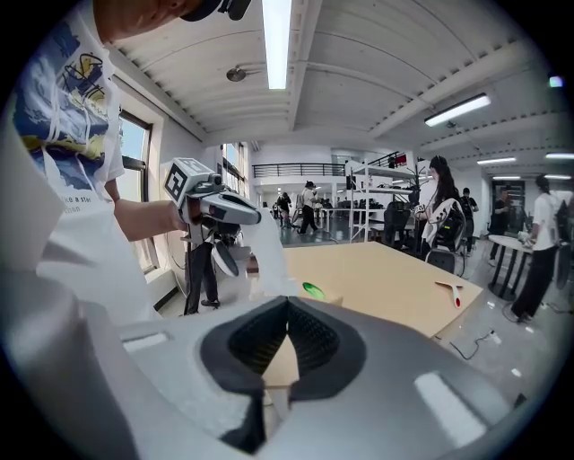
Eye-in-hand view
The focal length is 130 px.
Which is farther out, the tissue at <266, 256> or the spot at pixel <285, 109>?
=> Probably the spot at pixel <285, 109>.
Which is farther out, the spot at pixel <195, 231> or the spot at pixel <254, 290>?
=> Probably the spot at pixel <254, 290>.
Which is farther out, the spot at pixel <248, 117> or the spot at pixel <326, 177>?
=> Probably the spot at pixel <326, 177>.
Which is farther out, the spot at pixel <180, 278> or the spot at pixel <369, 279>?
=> Probably the spot at pixel <180, 278>.
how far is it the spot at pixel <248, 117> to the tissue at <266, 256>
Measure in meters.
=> Estimated: 2.91 meters.
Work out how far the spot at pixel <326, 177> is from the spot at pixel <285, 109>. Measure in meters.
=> Somewhere around 3.35 meters.
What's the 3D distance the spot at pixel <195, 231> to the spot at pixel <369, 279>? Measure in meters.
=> About 0.72 meters apart.
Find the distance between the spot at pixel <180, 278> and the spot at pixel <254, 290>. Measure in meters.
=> My estimate is 1.07 meters.
